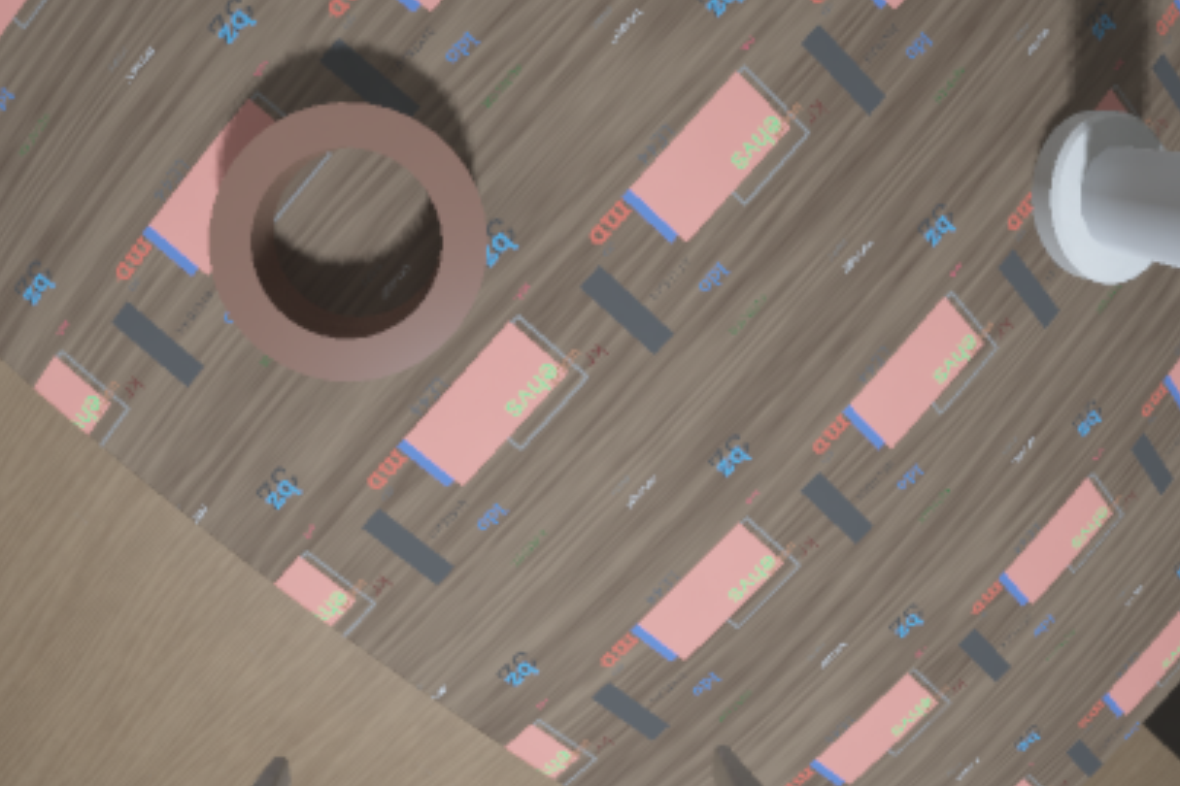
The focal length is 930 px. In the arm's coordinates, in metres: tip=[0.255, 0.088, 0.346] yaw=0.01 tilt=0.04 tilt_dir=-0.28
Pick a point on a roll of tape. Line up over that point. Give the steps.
Roll of tape: pixel (263, 275)
Spot straight below the gripper: (465, 350)
Offset right in the image: about -0.083 m
Offset up in the image: about 0.042 m
Image right, in the arm's axes = (cos(yaw), sin(yaw)) = (cos(0.01), sin(0.01)) = (1.000, 0.010)
Image up, in the arm's axes = (-sin(yaw), cos(yaw)) = (-0.010, 1.000)
Move = offset right * image right + offset up * image up = -0.083 * (1.000, 0.010) + 0.042 * (-0.010, 1.000) = (-0.083, 0.041) m
New position = tip + move = (0.255, 0.088) + (-0.083, 0.041) = (0.172, 0.129) m
Distance to move = sqrt((-0.083)^2 + 0.041^2) = 0.093 m
Lined up already (within 0.02 m)? 0.093 >= 0.02, so no
